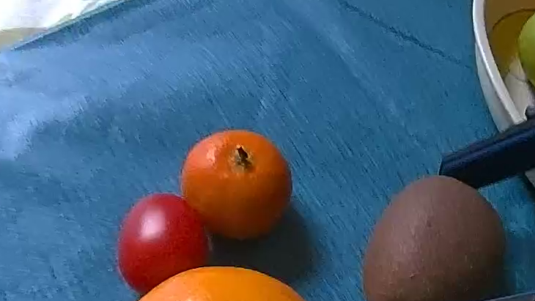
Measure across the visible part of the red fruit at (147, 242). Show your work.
Actual span ≈ 3.0 cm
Edge pixels: (118, 257), (200, 218)
Apparent span = sqrt((200 - 118)^2 + (257 - 218)^2) = 91 px
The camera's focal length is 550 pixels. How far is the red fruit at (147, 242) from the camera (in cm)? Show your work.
Distance = focal length * actual span / apparent span = 550 * 3.0 / 91 = 18.1 cm
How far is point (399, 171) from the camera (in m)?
0.226
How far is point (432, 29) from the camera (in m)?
0.267
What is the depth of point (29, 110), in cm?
21.6
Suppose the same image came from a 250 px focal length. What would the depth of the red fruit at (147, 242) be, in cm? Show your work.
Distance = focal length * actual span / apparent span = 250 * 3.0 / 91 = 8.2 cm
